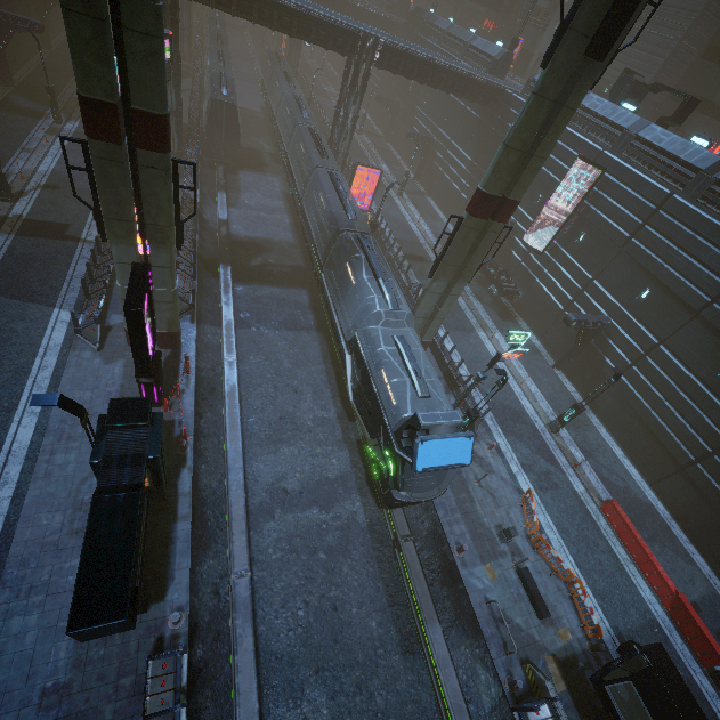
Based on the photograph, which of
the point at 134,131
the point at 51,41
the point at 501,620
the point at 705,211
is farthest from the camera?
the point at 51,41

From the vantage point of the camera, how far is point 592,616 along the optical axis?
47.5 feet

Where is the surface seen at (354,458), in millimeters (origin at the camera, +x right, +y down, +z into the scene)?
(-285, 4861, 18087)

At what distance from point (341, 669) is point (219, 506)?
23.7 ft

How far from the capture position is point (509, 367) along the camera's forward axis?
25156 millimetres

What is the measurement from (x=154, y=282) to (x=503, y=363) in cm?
2144

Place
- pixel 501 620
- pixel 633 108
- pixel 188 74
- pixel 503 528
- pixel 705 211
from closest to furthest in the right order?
pixel 501 620
pixel 503 528
pixel 705 211
pixel 633 108
pixel 188 74

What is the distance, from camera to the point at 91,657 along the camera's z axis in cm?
1015

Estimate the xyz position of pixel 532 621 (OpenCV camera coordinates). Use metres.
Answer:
(6.83, 10.35, 14.44)

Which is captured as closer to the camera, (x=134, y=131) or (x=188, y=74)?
(x=134, y=131)

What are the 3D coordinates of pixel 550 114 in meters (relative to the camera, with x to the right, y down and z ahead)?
(7.35, -9.47, 14.09)

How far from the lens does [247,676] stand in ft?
36.5

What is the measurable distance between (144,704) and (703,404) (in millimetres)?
26344

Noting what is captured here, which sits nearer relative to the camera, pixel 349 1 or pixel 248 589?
pixel 248 589

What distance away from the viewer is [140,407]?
11281 millimetres

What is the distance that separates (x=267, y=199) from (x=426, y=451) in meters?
28.6

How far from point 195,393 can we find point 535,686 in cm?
1734

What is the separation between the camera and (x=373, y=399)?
15.7 meters

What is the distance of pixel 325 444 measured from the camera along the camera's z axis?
18.1 metres

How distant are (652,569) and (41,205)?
3791 cm

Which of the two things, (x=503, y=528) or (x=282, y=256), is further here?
(x=282, y=256)

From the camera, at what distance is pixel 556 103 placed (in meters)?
13.9

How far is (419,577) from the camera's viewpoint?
14.6 m
